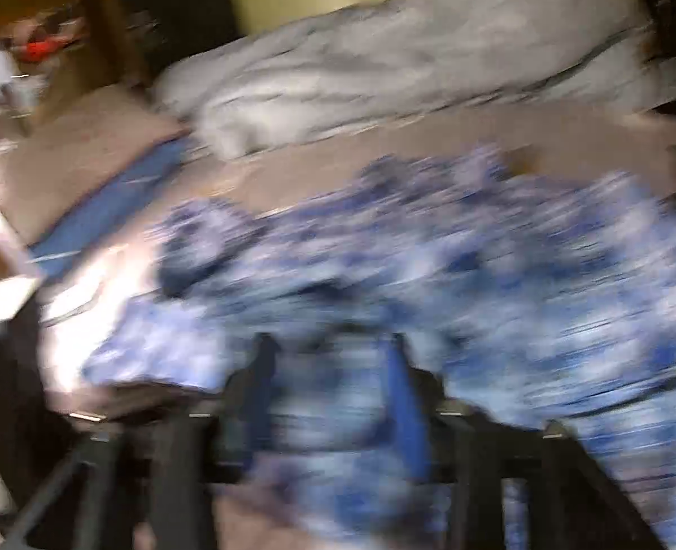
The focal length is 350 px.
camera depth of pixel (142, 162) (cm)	85.3
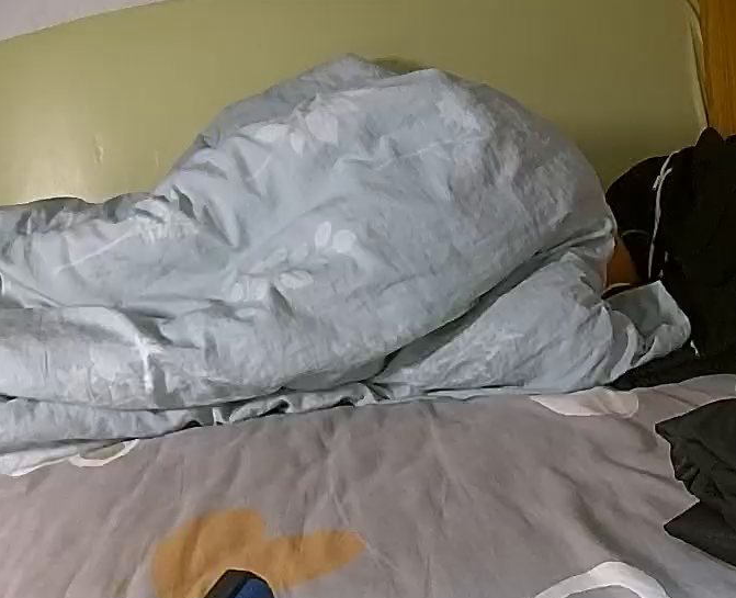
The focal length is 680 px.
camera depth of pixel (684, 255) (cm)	75.3
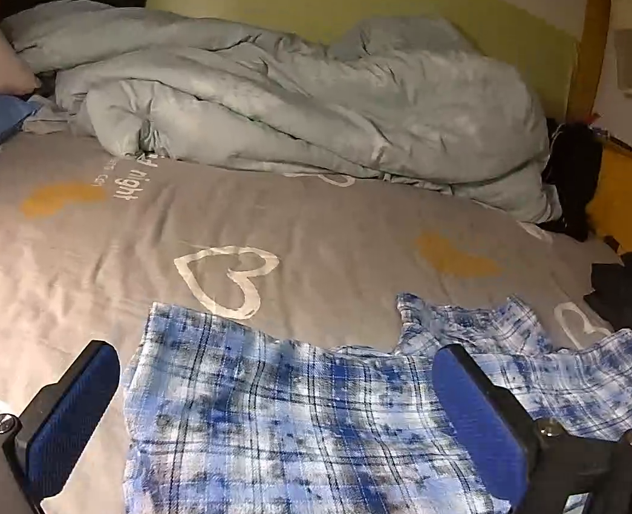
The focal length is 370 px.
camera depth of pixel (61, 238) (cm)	35.9
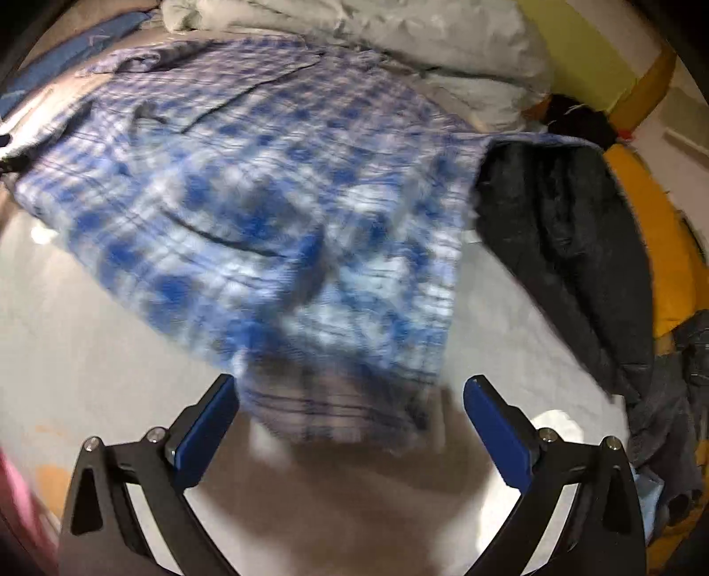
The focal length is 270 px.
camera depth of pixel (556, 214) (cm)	15.5
